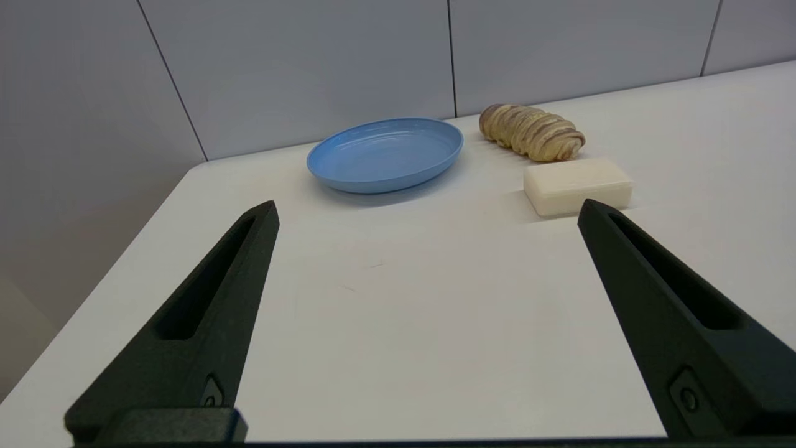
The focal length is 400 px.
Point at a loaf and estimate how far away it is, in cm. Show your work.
Position in the image: (526, 129)
Edges: (523, 154), (539, 109)
Span in the image = sqrt((539 - 523)^2 + (154 - 109)^2) = 48 px
Actual span: about 5.9 cm
Distance = focal length * actual span / span in the image = 400 * 5.9 / 48 = 49.2 cm
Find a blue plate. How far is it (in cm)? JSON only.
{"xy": [388, 154], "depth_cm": 54.8}
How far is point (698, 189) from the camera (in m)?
0.38
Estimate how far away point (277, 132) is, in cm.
63.4
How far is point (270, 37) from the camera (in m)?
0.56
